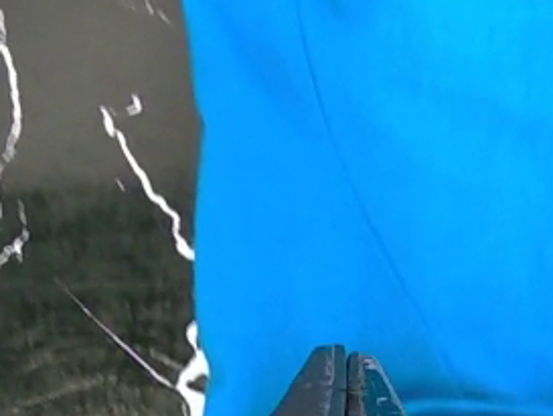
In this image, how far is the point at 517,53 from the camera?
0.198 meters

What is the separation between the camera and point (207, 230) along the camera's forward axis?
0.195 m

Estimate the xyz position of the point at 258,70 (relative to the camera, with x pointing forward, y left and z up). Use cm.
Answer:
(19.9, 0.4, 3.3)

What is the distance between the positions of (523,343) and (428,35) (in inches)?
3.17

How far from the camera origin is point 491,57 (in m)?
0.199

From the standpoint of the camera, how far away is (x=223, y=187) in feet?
0.642

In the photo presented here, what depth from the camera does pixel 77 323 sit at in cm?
20.3

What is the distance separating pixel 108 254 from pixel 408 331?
0.257 ft

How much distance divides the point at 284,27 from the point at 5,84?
0.075m

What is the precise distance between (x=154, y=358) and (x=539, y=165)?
107mm

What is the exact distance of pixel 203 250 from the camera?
19.5 cm

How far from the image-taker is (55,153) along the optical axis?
21.1cm

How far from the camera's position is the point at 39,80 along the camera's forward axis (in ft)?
0.703

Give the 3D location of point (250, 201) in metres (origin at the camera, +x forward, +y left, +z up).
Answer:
(0.194, 0.006, 0.001)

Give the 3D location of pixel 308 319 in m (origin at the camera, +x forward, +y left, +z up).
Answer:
(0.187, -0.008, -0.027)

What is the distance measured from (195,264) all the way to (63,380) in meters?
0.045

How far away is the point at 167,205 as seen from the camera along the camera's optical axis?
0.206m

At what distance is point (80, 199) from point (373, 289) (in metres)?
0.079
